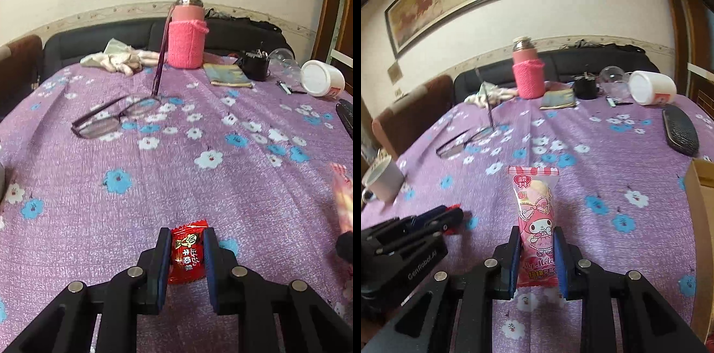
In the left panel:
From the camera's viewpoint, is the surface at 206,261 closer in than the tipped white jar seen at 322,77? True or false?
True.
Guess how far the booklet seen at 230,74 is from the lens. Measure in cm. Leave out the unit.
34.9
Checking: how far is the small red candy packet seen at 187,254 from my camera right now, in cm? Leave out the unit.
11.2
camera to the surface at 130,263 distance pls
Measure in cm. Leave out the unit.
12.0
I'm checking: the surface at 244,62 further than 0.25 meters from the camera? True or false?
True.
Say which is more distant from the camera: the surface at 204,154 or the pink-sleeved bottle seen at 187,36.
pink-sleeved bottle seen at 187,36
